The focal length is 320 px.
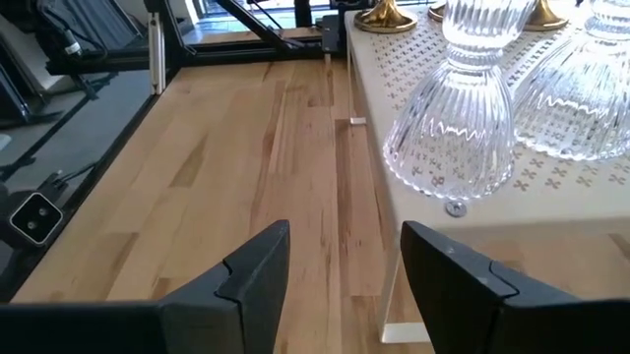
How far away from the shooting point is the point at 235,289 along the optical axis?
0.199 ft

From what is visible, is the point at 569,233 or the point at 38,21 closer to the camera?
the point at 569,233

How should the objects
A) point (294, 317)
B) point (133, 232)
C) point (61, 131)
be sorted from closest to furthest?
point (294, 317), point (133, 232), point (61, 131)

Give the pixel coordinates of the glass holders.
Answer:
(463,117)

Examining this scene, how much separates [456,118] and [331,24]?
64.0 centimetres

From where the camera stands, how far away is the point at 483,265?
71 mm

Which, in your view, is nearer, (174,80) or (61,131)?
(174,80)

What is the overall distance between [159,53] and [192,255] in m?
0.442

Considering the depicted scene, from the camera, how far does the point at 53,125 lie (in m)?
2.120

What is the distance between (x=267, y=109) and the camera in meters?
0.518

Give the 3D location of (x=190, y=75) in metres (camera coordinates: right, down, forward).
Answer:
(-0.262, -0.203, 0.629)

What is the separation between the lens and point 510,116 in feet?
0.490

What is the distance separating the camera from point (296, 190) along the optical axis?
383 millimetres

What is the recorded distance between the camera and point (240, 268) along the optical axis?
0.069 m

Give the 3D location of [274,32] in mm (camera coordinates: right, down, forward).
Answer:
(-93, -281, 618)

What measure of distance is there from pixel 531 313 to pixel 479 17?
111mm

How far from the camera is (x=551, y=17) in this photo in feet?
0.968

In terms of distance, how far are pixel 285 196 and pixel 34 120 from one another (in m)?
2.692
